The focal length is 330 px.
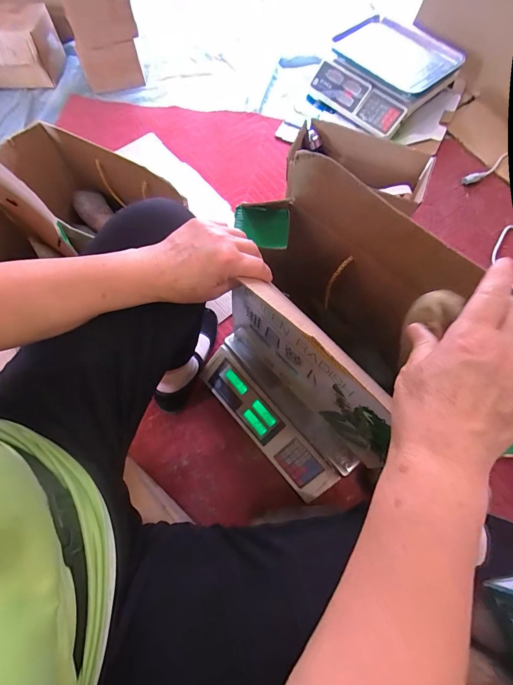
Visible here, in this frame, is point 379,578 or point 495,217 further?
point 495,217

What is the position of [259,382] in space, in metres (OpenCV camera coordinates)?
(0.006, 0.077, 0.645)

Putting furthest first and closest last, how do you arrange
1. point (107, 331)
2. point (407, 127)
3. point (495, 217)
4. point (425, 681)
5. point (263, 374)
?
point (407, 127)
point (495, 217)
point (263, 374)
point (107, 331)
point (425, 681)

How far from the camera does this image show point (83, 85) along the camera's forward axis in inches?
46.44

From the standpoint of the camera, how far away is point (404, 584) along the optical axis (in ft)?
0.527

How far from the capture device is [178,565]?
12.99 inches

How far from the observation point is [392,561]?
168mm

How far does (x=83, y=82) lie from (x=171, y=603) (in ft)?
5.085

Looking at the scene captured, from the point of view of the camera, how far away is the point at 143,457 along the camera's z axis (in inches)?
26.72

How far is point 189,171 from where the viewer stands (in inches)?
37.80

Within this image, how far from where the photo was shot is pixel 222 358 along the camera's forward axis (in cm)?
68.4

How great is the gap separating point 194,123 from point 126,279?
979mm

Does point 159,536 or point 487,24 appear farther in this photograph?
point 487,24

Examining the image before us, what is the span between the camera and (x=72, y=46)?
1173mm

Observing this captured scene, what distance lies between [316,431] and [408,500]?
16.98 inches

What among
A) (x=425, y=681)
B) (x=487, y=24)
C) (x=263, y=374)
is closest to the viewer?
(x=425, y=681)

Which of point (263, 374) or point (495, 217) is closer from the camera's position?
point (263, 374)

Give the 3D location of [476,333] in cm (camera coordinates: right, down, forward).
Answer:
(13.4, -0.5, 20.3)

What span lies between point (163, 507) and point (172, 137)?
1039 mm

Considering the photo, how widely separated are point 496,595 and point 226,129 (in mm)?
1250

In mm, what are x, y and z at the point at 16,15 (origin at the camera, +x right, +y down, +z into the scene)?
(-777, -1056, 1077)

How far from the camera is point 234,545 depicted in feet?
1.092

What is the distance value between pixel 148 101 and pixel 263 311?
3.389ft
